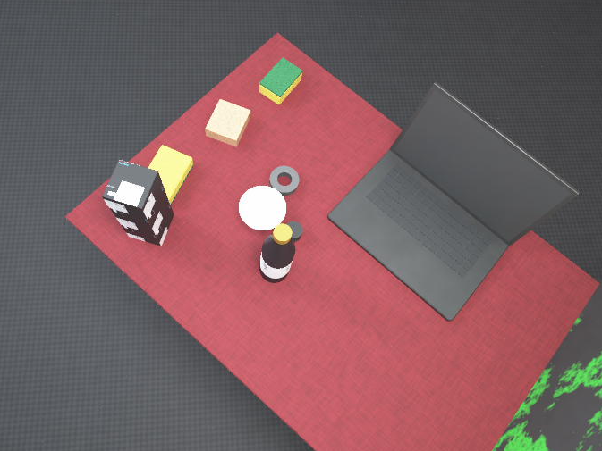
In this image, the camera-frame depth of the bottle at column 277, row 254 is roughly 86.4 cm.
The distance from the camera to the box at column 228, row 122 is 109.4 cm.
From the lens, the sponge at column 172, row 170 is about 104.0 cm away.
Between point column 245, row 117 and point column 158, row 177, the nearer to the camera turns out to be point column 158, row 177.
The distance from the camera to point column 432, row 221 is 108.8 cm.
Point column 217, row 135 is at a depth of 108.9 cm.
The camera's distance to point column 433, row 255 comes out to 106.2 cm.
